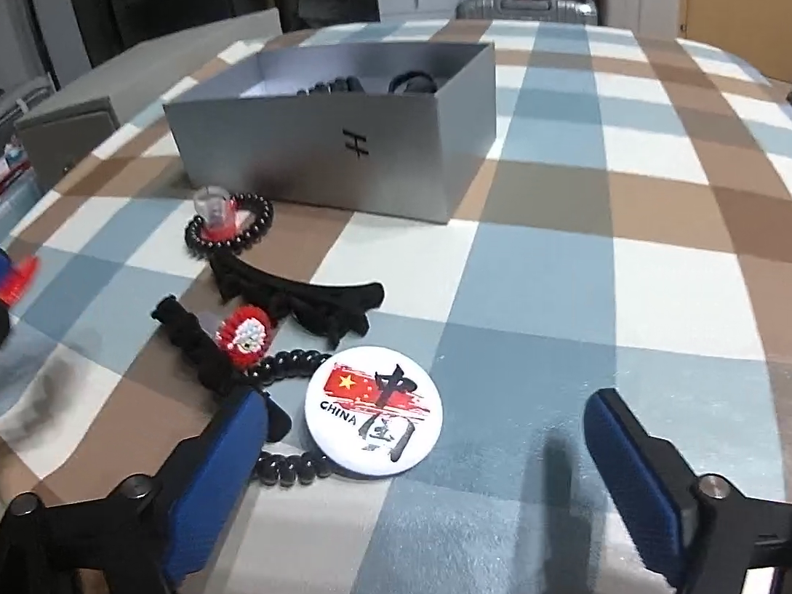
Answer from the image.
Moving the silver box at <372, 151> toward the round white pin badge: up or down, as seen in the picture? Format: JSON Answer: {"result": "down"}
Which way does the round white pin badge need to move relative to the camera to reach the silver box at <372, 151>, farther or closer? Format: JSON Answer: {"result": "farther"}
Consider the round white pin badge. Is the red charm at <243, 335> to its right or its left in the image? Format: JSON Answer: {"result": "left"}
